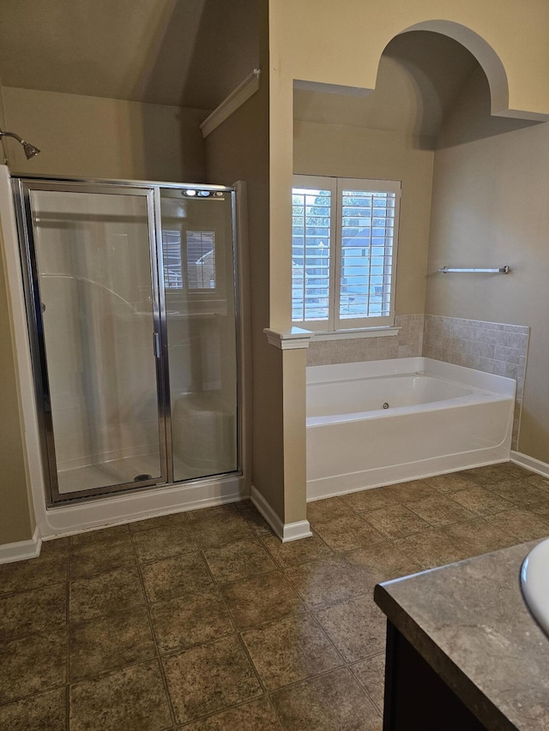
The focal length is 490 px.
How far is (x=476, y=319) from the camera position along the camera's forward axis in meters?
3.68

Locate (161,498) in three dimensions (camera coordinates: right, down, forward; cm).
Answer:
(-64, 75, 279)

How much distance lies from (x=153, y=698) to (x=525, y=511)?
2.19m

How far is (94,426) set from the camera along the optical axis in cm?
312

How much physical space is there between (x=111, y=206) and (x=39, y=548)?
192cm

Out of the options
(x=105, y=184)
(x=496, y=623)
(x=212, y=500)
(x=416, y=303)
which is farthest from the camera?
(x=416, y=303)

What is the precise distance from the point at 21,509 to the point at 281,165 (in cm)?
205

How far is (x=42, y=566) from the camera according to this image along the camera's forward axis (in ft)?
7.61

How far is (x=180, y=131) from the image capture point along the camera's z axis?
10.9 feet

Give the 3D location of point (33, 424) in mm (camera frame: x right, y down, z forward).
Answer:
(-1192, 293, 2445)

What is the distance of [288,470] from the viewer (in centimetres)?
249

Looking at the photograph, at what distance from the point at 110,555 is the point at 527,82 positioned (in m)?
3.41

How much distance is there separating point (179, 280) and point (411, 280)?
2.10 meters

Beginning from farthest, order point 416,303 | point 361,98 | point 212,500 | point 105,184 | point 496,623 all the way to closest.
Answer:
point 416,303 > point 361,98 > point 212,500 > point 105,184 > point 496,623

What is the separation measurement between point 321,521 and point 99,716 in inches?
56.3

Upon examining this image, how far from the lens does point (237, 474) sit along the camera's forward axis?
2.97 metres

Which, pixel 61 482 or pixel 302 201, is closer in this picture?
pixel 61 482

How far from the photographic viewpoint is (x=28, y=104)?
2.94 m

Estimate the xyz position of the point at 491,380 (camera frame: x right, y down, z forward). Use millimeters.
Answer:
(1570, 105, 3564)

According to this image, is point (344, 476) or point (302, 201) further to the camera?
point (302, 201)

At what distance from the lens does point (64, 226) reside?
2.91 metres

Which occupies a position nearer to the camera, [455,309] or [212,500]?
[212,500]

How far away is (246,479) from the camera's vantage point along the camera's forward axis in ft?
9.76
